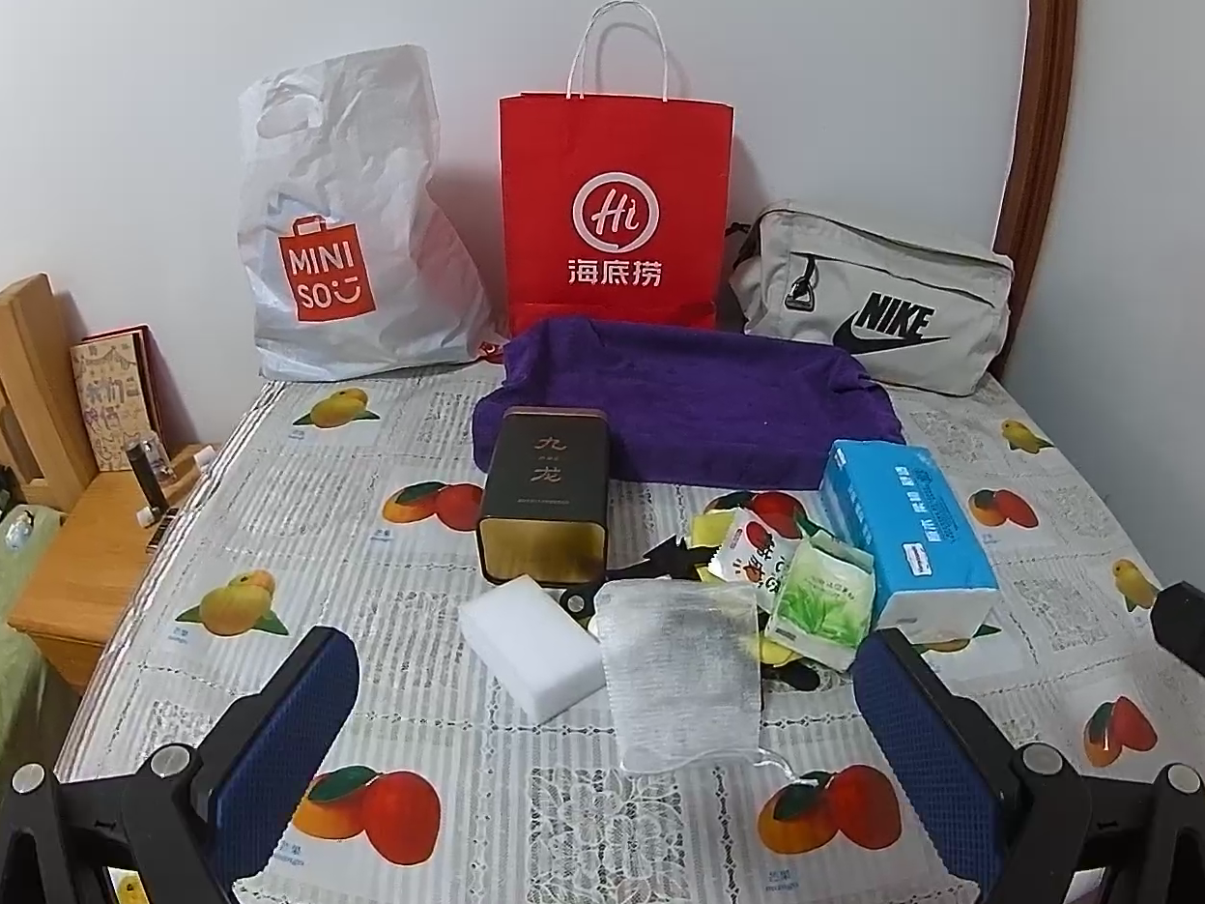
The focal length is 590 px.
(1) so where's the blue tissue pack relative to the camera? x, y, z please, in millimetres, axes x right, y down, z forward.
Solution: (196, 26, 380)
